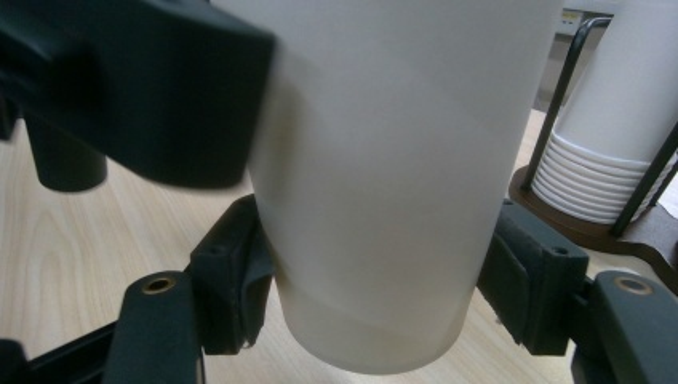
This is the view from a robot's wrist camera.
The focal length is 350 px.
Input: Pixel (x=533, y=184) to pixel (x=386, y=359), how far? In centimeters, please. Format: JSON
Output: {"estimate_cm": 23.7}
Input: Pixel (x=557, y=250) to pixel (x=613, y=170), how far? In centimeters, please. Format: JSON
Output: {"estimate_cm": 20.0}
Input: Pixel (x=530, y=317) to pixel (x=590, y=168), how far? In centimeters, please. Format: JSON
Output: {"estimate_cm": 20.3}
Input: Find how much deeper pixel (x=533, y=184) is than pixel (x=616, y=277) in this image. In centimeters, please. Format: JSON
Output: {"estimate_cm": 20.3}
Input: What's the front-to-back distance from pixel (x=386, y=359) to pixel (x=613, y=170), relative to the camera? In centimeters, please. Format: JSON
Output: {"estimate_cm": 13.9}
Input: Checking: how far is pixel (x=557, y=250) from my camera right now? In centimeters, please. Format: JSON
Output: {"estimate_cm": 6.8}
